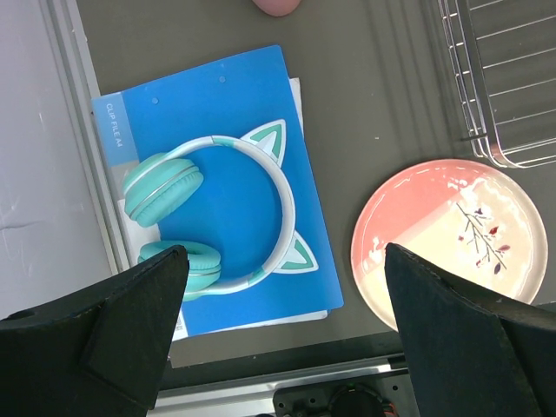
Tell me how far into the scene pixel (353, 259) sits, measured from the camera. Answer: Somewhere near 389 mm.
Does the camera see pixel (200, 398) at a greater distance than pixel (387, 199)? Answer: Yes
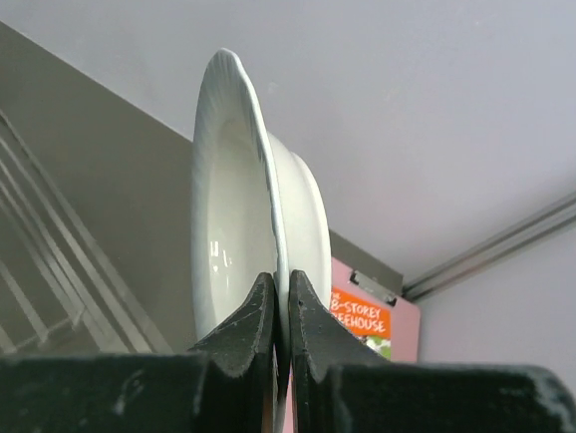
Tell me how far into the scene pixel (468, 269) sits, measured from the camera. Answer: Somewhere near 646 mm.
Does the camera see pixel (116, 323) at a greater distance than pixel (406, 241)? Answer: No
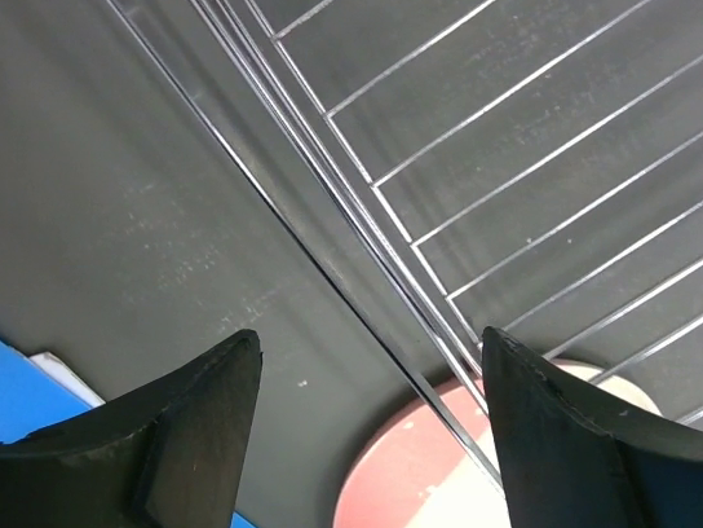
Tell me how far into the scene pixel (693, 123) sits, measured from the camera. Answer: Somewhere near 225 mm.
